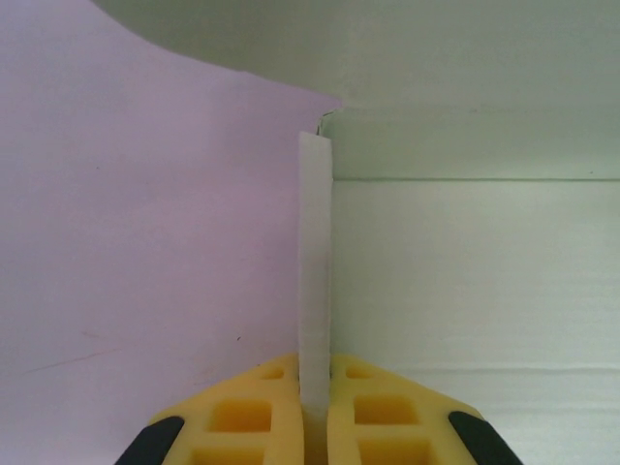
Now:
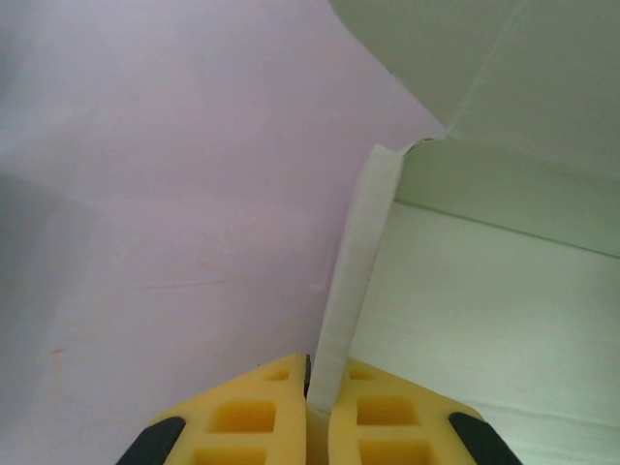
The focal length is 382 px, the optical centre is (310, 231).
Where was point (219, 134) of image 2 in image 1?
[84, 189]
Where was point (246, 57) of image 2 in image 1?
[99, 95]
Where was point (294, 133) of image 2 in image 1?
[164, 170]
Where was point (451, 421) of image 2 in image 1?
on the gripper
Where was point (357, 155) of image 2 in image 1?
[238, 181]
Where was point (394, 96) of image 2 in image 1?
[272, 102]
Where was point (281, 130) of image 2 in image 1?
[149, 170]
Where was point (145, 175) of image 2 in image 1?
[16, 250]
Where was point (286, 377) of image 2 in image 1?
on the gripper
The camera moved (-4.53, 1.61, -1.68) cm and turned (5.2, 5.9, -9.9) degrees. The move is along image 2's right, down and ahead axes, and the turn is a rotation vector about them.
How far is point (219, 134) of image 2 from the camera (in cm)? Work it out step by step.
Match in image 1: (84, 189)
Lens distortion: small
Without the rotation = (84, 189) rotated by (-5.2, -5.9, 9.9) degrees = (39, 178)
Parallax in x = 39 - 219 = -180 px
Pixels from centre = 39 - 310 = -271 px
Depth = (focal length * move right - pixels from centre * move ahead) / parallax = (382 * (-4.53) - (-271) * (-1.68)) / (-180) = (-1730.46 - 455.28) / (-180) = -2185.74 / (-180) = 12.1 cm
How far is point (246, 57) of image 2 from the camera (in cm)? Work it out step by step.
Match in image 1: (99, 95)
Lens distortion: small
Without the rotation = (99, 95) rotated by (-5.2, -5.9, 9.9) degrees = (78, 88)
Parallax in x = 78 - 246 = -168 px
Pixels from centre = 78 - 310 = -232 px
Depth = (focal length * move right - pixels from centre * move ahead) / parallax = (382 * (-4.53) - (-232) * (-1.68)) / (-168) = (-1730.46 - 389.76) / (-168) = -2120.22 / (-168) = 12.6 cm
